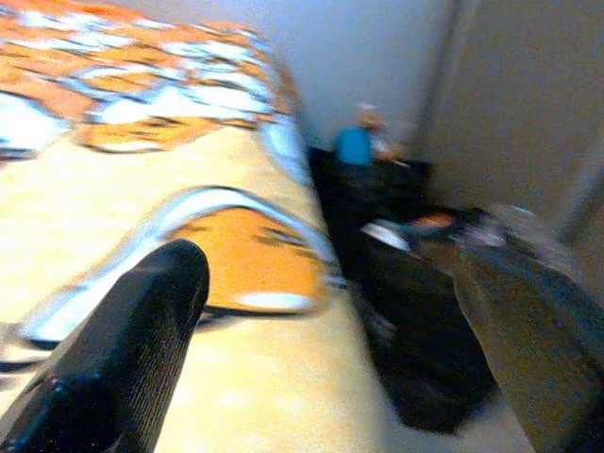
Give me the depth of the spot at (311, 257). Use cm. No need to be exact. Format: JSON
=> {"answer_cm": 26}
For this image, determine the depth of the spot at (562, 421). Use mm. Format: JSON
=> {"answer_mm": 68}
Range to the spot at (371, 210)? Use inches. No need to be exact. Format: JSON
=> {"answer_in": 40}
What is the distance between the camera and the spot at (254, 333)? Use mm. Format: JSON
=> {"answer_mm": 211}
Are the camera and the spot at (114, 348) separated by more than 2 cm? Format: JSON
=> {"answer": true}
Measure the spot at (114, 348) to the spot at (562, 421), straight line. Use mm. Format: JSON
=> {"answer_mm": 77}
